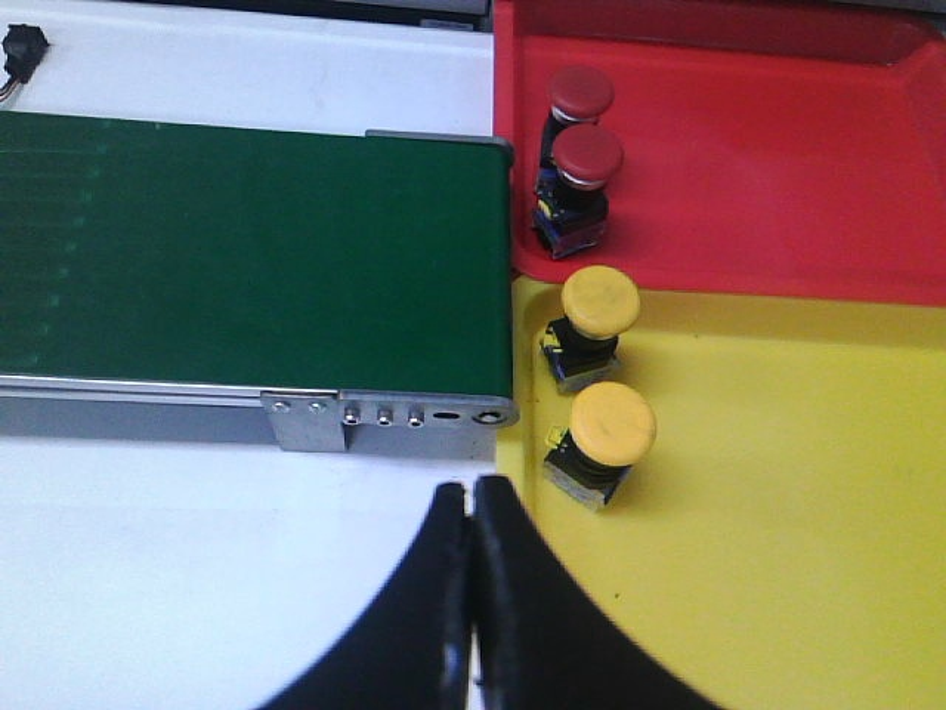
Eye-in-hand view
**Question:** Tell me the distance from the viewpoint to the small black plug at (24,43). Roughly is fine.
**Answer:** 476 mm

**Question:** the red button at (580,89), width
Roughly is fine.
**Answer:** 36 mm

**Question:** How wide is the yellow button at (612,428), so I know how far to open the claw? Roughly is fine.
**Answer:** 37 mm

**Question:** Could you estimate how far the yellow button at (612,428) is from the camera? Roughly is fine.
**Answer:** 314 mm

